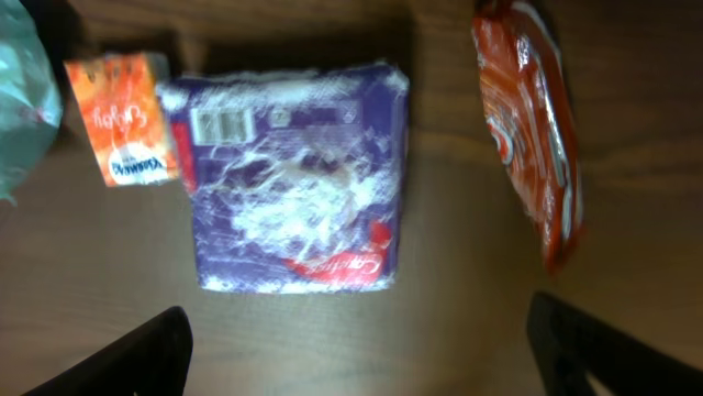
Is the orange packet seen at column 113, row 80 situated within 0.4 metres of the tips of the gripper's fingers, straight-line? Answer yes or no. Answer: yes
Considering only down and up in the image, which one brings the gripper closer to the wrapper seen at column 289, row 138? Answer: up
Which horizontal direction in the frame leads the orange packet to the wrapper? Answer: right
